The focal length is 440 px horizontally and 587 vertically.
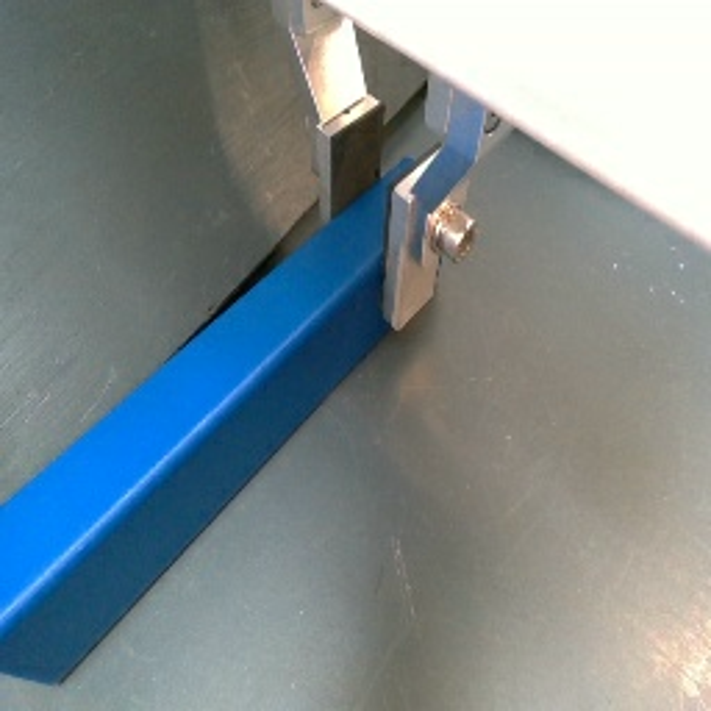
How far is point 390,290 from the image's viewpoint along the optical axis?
140mm

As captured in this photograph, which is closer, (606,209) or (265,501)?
(265,501)

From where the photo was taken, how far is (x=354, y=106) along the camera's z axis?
0.474 ft

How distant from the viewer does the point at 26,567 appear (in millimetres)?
100

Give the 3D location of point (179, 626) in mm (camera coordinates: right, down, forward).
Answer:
(-44, 52, 112)

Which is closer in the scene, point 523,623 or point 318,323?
point 523,623

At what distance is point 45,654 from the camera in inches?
4.23

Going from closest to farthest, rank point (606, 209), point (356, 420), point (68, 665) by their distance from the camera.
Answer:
point (68, 665) < point (356, 420) < point (606, 209)

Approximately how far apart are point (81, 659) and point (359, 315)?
107mm

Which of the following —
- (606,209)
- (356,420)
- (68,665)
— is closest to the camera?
(68,665)

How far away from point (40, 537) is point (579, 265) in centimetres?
18.5

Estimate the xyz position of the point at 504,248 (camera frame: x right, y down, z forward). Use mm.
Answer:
(63, -33, 174)

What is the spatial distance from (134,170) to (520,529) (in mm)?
146

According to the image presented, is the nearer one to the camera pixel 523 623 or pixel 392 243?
pixel 523 623

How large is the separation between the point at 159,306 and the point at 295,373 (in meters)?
0.05

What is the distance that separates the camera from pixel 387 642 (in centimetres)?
10.8

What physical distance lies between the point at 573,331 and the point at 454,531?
0.07 meters

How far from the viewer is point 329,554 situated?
119 millimetres

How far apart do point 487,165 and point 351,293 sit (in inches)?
4.08

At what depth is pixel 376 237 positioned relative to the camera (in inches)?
5.86

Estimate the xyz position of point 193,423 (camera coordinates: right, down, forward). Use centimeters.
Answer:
(-4.1, 1.3, 11.6)

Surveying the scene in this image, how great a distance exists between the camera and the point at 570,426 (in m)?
0.13

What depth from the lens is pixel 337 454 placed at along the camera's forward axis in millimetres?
134
